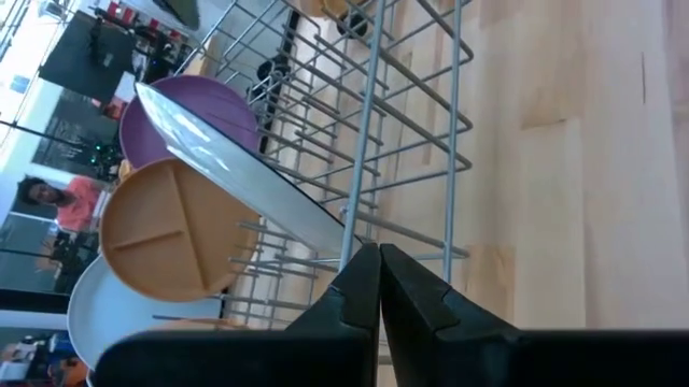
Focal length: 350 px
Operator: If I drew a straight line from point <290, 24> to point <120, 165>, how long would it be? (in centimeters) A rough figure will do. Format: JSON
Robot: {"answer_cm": 273}
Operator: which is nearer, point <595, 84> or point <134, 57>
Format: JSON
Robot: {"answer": "point <595, 84>"}
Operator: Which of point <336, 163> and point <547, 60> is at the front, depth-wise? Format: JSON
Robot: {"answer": "point <547, 60>"}
